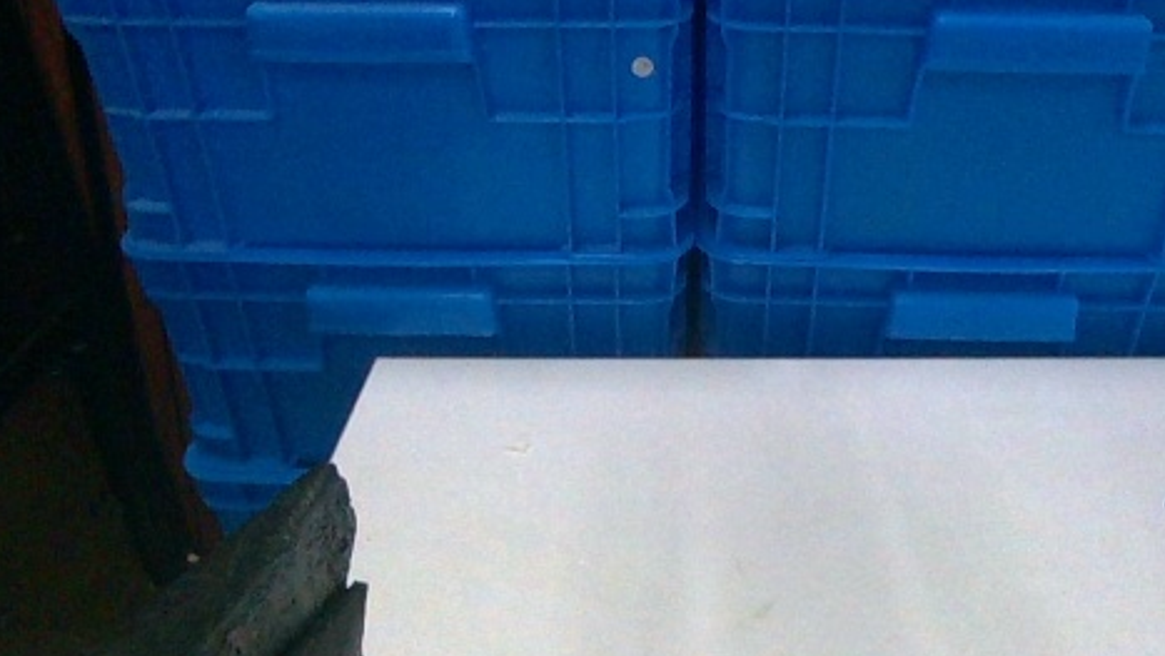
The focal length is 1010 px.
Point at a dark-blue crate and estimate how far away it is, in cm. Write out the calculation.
Location: (352, 46)
Edge pixels: (86, 49), (689, 49)
Size in pixels = 689 - 86 = 603 px
Real size ≈ 29.1 cm
Distance = focal length · real size / size in pixels = 1010 · 29.1 / 603 = 48.7 cm
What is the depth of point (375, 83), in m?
0.487
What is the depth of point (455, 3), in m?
0.462
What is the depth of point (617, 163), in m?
0.512
